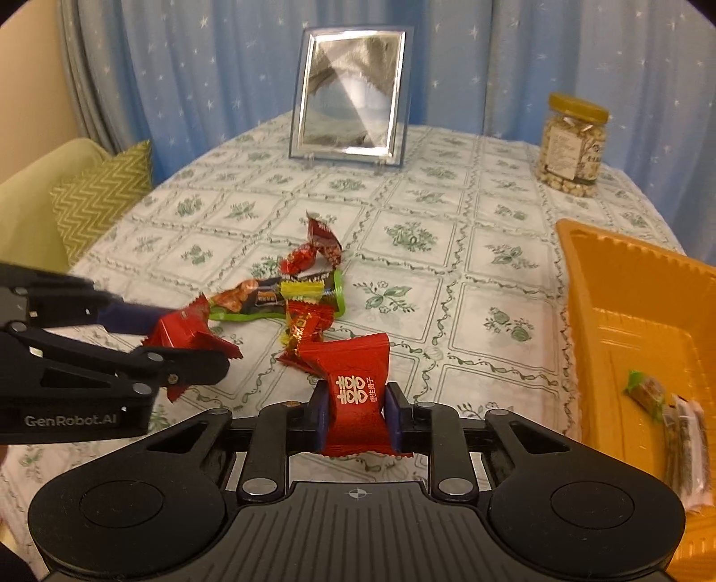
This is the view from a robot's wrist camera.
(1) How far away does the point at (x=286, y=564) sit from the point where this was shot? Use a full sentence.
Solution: The distance from the camera to the point at (x=286, y=564) is 1.5 inches.
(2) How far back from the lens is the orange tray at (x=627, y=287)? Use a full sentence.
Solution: The estimated depth of the orange tray at (x=627, y=287) from the camera is 8.5 inches.
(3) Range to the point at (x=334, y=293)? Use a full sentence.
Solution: From the lens, the point at (x=334, y=293) is about 9.3 inches away.
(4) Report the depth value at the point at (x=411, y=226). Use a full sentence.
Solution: From the lens, the point at (x=411, y=226) is about 12.8 inches away.
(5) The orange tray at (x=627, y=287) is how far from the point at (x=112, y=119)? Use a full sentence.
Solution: The straight-line distance between the point at (x=112, y=119) and the orange tray at (x=627, y=287) is 57.8 inches.
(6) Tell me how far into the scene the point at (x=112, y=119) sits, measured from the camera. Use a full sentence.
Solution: From the lens, the point at (x=112, y=119) is about 33.3 inches away.
